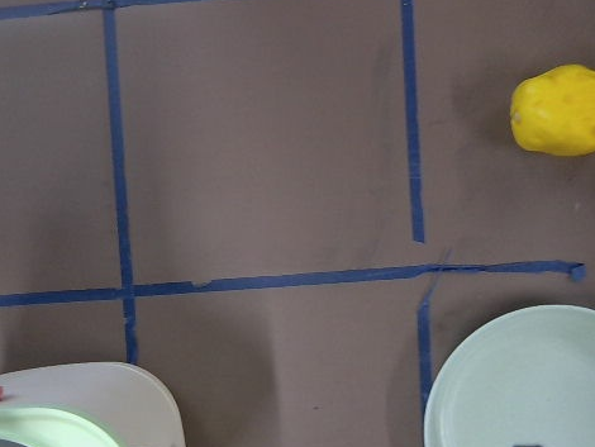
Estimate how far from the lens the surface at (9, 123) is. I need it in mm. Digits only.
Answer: 490
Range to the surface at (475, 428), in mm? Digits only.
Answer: 477
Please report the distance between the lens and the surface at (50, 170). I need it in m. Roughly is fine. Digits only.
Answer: 0.49
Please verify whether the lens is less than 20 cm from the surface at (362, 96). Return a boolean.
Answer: False
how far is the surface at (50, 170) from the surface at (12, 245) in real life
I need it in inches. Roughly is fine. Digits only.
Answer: 3
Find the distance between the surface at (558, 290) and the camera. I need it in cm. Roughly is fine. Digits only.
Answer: 48
